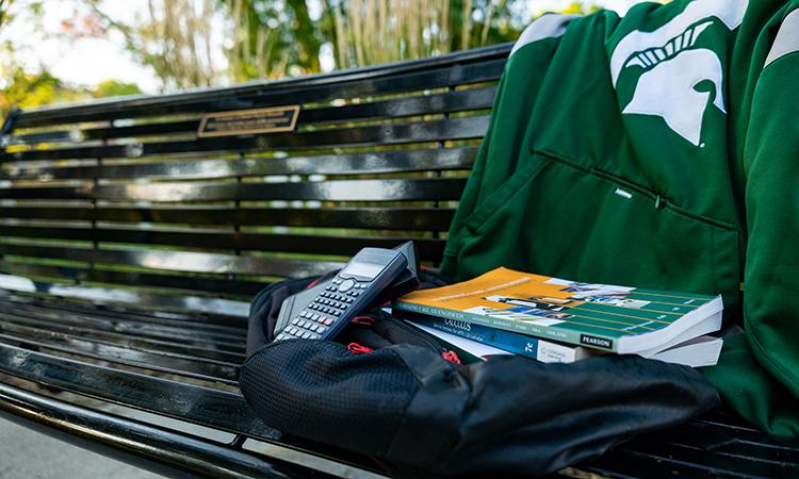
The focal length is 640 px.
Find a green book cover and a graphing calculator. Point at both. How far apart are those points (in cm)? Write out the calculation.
Green book cover: at (568, 310), depth ≈ 61.4 cm
Graphing calculator: at (347, 294), depth ≈ 68.0 cm
Offset in the image plane ≈ 21.7 cm
Depth offset = 68.0 − 61.4 = 6.6 cm
Distance = √(offset in the image plane² + depth offset²) = √(21.7² + 6.6²) = 22.7 cm
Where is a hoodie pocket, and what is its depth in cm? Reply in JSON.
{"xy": [600, 233], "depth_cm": 83.8}
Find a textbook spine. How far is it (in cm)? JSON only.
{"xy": [518, 327], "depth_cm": 57.4}
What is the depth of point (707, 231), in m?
0.734
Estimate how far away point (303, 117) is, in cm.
121.9
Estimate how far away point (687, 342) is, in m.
0.617
